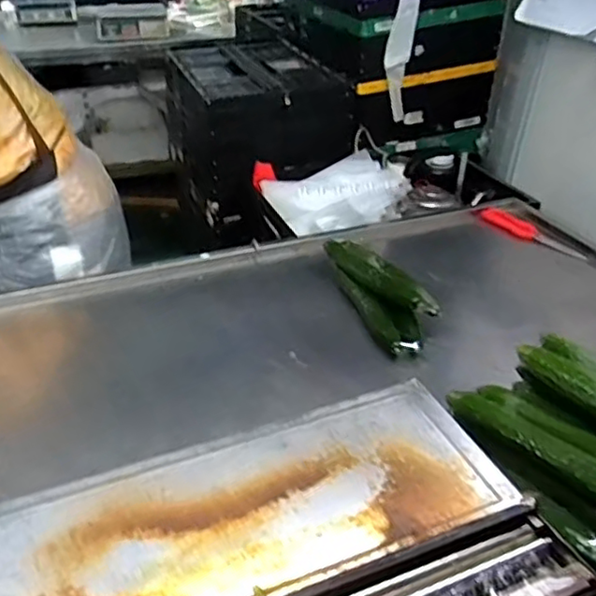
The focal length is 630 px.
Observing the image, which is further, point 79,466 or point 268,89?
point 268,89

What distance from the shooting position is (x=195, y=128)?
172.6 centimetres

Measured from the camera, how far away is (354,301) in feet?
3.620

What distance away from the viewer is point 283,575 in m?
0.504

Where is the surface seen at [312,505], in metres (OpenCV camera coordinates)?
(0.012, 0.182, 0.558)

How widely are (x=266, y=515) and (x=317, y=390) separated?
1.303ft

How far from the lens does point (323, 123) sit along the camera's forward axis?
1.594 m

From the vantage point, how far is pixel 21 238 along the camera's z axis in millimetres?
1195

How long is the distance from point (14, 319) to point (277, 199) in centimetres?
66.3

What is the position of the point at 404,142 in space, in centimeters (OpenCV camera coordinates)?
(28.1, -41.6, 173.2)

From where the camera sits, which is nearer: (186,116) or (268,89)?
(268,89)

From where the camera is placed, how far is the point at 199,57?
1865 millimetres

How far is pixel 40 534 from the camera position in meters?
0.513

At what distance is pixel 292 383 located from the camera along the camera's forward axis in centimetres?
94.8

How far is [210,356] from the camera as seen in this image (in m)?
1.005

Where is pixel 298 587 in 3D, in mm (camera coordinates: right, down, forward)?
(0, 226, 498)

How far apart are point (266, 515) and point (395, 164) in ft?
3.987

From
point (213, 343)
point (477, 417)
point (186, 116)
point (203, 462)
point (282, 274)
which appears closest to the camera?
point (203, 462)

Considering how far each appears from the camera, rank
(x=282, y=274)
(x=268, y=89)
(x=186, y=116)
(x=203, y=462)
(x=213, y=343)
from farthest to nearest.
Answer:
(x=186, y=116), (x=268, y=89), (x=282, y=274), (x=213, y=343), (x=203, y=462)

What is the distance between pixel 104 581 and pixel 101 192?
95.4 centimetres

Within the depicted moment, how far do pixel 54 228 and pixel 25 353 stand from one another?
0.312 metres

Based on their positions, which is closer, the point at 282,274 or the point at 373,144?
the point at 282,274

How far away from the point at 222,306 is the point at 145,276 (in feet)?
0.531
